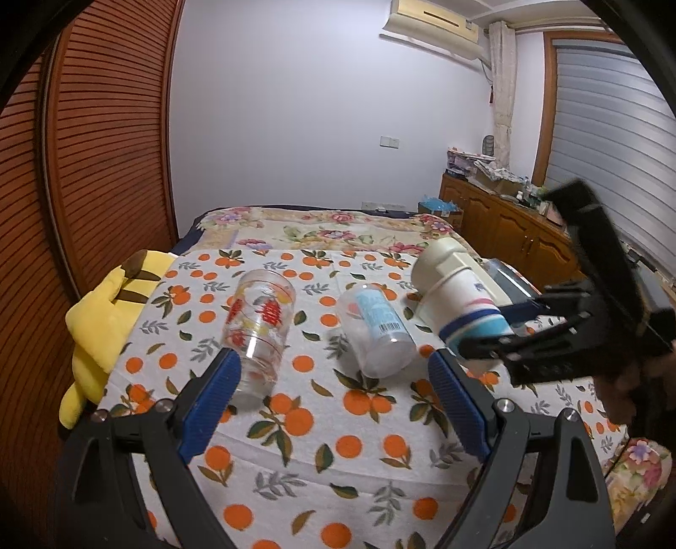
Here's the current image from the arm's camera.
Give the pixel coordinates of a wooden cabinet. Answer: (507, 228)
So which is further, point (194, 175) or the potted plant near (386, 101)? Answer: not in the image
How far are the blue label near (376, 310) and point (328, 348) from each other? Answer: ~6.6 cm
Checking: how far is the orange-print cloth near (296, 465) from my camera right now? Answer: ~15.4 cm
